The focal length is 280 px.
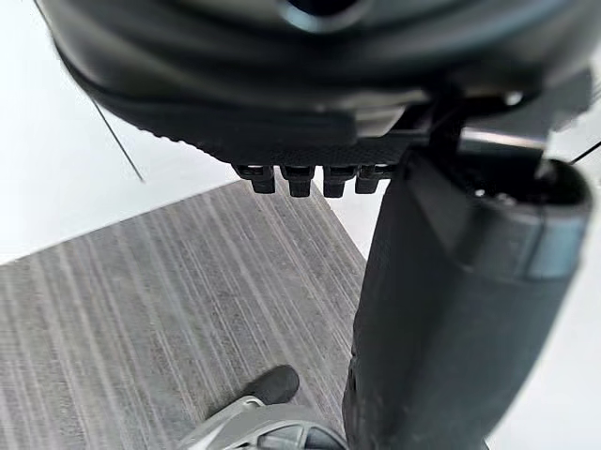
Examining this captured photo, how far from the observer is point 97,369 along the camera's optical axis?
0.53 m

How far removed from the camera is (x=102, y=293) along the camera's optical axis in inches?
22.68

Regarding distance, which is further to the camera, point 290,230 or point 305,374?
point 290,230

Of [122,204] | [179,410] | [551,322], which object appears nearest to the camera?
[551,322]

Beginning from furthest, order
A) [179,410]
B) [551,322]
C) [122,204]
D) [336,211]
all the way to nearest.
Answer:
[336,211] > [122,204] > [179,410] > [551,322]

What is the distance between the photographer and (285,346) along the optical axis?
0.60 m

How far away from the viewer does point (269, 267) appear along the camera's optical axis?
65.8 cm

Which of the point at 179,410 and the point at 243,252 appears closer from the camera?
the point at 179,410

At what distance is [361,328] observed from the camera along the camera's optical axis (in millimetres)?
58

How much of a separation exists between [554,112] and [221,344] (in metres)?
0.63

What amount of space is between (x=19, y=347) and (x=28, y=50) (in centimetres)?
52.3

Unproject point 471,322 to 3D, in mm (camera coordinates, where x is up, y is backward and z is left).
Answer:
(-12, -40, -23)

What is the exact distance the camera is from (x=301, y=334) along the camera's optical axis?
614 millimetres

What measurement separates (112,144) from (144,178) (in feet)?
0.34

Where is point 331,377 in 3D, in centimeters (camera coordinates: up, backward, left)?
(-29.6, -59.0, -3.9)

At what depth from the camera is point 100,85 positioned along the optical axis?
4.7 centimetres

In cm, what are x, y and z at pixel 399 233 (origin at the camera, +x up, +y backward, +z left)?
(0.1, -4.6, -1.4)

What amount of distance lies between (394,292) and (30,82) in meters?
0.51

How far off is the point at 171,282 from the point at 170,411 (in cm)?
24.7

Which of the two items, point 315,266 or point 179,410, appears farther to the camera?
point 315,266

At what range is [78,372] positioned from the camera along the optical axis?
519mm

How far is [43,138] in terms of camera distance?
16.08 inches

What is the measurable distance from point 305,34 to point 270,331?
61.8cm
